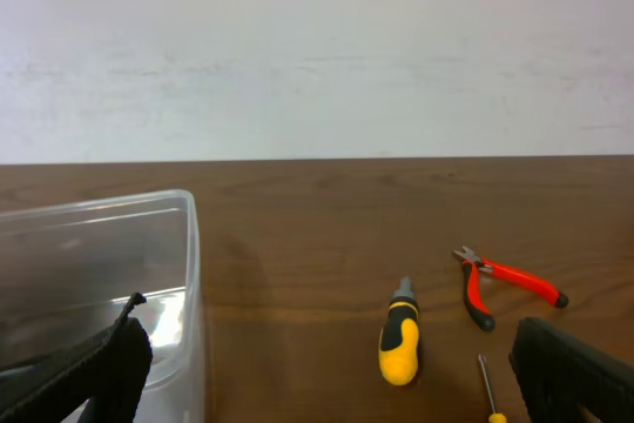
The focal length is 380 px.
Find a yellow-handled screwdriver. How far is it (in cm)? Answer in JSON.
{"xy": [399, 333], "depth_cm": 27.3}
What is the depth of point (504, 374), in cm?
27.6
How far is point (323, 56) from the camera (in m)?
0.530
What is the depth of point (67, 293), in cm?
34.2
